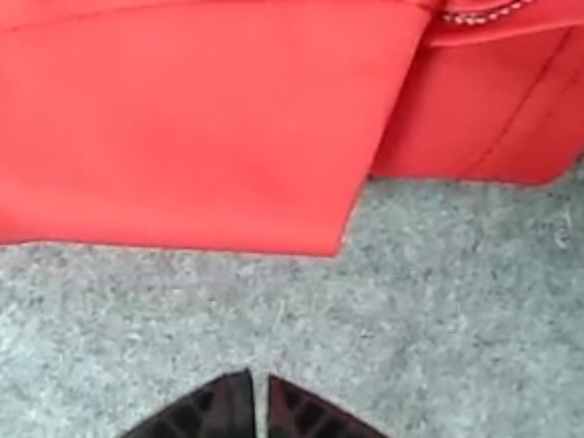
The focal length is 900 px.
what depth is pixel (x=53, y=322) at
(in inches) 9.0
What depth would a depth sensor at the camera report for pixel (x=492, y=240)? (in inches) 8.1
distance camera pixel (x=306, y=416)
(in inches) 4.8
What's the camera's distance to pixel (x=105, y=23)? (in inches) 7.7
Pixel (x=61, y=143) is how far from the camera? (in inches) 7.6
